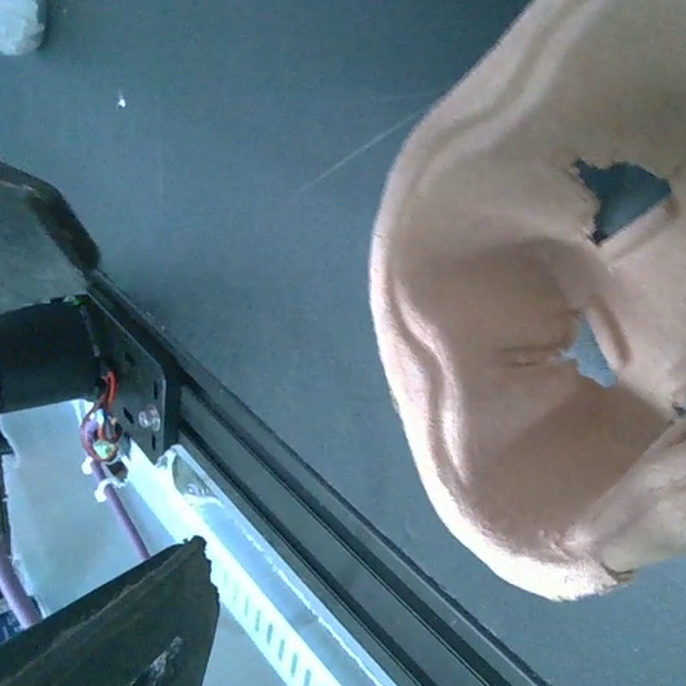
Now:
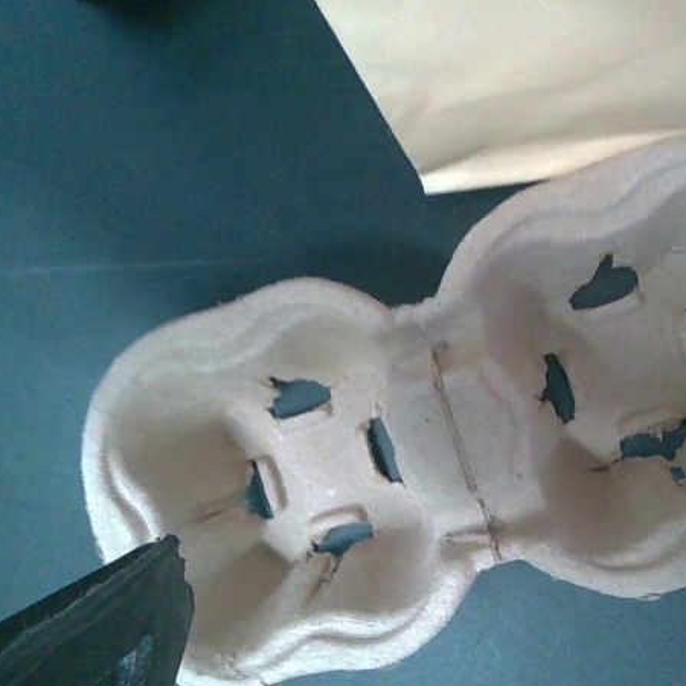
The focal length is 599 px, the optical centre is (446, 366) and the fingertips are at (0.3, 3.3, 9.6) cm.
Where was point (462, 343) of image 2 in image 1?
out of view
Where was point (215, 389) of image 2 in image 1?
[505, 188]
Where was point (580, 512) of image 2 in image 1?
out of view
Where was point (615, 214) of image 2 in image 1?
out of view
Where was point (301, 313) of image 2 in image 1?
[587, 8]
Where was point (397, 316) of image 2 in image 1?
out of view
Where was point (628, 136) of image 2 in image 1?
out of view
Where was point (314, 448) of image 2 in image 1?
[659, 271]
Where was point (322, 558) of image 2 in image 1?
out of view
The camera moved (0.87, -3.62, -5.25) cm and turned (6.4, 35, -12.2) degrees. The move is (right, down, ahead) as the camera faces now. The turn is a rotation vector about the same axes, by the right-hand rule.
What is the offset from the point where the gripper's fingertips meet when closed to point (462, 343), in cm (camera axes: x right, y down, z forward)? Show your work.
Match in image 1: out of view, so can't triangulate
Estimated depth ≈ 15.3 cm
Right of the camera = (x - centre x) × depth / focal length = (462 - 446) × 15.3 / 599 = 0.4 cm
Down from the camera = (y - centre y) × depth / focal length = (343 - 366) × 15.3 / 599 = -0.6 cm
From the fingertips = (right, down, depth) - fingertips = (0.4, -0.6, 15.3) - (0.3, 3.3, 9.6) = (0.1, -3.9, 5.7) cm
If I closed now, would that point be between the fingertips? no
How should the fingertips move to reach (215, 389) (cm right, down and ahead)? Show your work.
Match in image 1: (505, 188)
Lens distortion: small
With the camera's turn undone = (505, 188) rotated by (-6.4, -35, 12.2) degrees = (151, 219)
Disparity in y = 219 - 389 = -170 px
Pixels from centre = 219 - 366 = -147 px
Depth = (focal length × move down - pixels from centre × move ahead) / disparity = (599 × (-3.62) - (-147) × (-5.25)) / (-170) = (-2168.38 - 771.75) / (-170) = -2940.13 / (-170) = 17.3 cm
Right of the camera = (x - centre x) × depth / focal length = (215 - 446) × 17.3 / 599 = -6.7 cm
Down from the camera = (y - centre y) × depth / focal length = (389 - 366) × 17.3 / 599 = 0.7 cm
From the fingertips = (right, down, depth) - fingertips = (-6.7, 0.7, 17.3) - (0.3, 3.3, 9.6) = (-7.0, -2.6, 7.7) cm
If I closed now, would that point be between the fingertips? no
